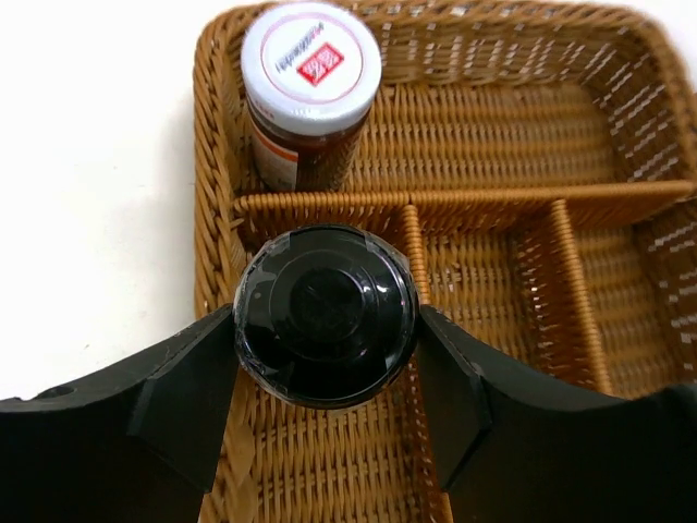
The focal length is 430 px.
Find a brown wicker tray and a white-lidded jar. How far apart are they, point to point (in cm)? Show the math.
Brown wicker tray: pixel (518, 114), depth ~ 30.2 cm
White-lidded jar: pixel (310, 60), depth ~ 18.3 cm
Difference across the image ~ 14.2 cm
Depth difference = 30.2 - 18.3 = 11.9 cm
Straight-line distance = sqrt(difference across the image**2 + depth difference**2) = sqrt(14.2**2 + 11.9**2) = 18.5 cm
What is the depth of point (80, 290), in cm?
24.7
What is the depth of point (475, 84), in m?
0.30
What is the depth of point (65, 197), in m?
0.26
